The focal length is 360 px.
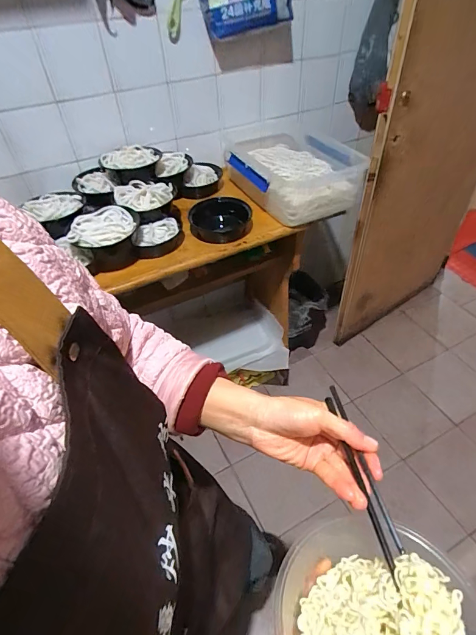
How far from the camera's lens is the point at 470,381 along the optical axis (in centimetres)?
173.9

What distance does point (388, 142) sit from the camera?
3.754 ft

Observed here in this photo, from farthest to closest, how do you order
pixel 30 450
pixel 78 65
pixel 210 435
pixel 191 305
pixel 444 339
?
pixel 444 339 > pixel 191 305 > pixel 210 435 > pixel 78 65 > pixel 30 450

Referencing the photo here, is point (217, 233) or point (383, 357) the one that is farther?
point (383, 357)

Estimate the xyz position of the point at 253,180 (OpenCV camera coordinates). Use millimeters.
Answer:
(43, -376, 1004)

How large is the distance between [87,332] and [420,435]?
168.7 centimetres

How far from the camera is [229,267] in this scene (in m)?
1.152

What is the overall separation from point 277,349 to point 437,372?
88.3cm

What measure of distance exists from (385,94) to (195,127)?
603 millimetres

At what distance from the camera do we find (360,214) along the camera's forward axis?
4.794ft

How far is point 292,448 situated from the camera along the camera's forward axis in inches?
15.03

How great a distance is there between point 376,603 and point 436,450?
1.485 metres

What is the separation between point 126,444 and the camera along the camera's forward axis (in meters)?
0.256

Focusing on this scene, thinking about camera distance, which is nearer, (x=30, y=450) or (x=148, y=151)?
(x=30, y=450)

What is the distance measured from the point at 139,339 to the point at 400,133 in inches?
44.07

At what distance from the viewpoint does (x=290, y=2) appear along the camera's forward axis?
1013 mm

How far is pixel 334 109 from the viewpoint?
1.278 meters

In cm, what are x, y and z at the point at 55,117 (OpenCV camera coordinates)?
(-50.2, -54.9, 100.2)

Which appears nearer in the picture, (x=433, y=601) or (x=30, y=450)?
(x=30, y=450)

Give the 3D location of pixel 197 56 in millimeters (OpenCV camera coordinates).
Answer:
(-114, -734, 1026)

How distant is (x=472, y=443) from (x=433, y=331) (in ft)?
2.123

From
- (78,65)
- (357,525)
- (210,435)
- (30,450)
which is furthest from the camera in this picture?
(210,435)

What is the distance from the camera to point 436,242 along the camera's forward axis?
179.3cm
